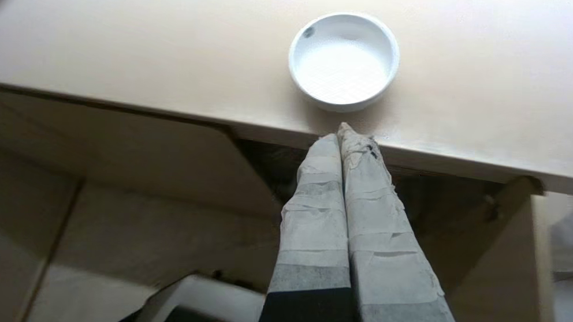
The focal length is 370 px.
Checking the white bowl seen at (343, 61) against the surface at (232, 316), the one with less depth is the white bowl seen at (343, 61).
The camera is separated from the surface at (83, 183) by 144.6 centimetres.
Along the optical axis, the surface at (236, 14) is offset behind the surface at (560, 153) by 9.8 centimetres.
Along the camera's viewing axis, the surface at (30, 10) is 53.5 centimetres out.
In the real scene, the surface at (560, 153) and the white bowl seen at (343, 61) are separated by 26.9 centimetres, point to point.
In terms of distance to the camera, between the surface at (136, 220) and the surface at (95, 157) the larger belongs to the surface at (136, 220).
